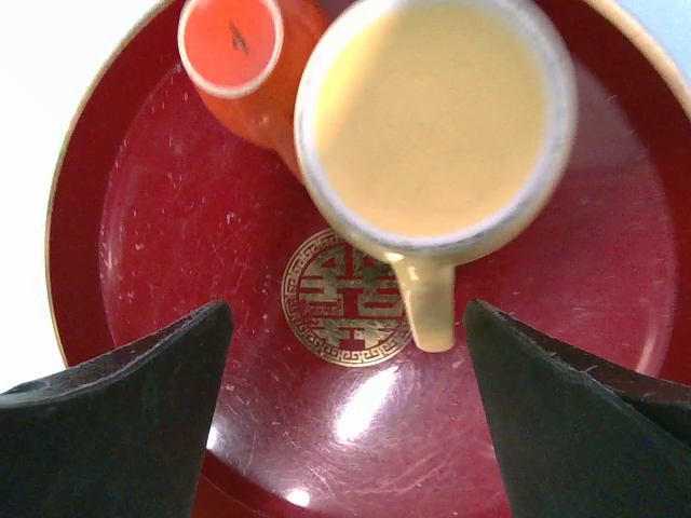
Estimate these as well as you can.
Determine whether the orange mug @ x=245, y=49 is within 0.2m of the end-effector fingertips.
Yes
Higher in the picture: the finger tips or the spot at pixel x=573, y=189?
The spot at pixel x=573, y=189
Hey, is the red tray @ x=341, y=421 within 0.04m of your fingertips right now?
No
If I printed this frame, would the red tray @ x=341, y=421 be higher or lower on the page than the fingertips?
Lower
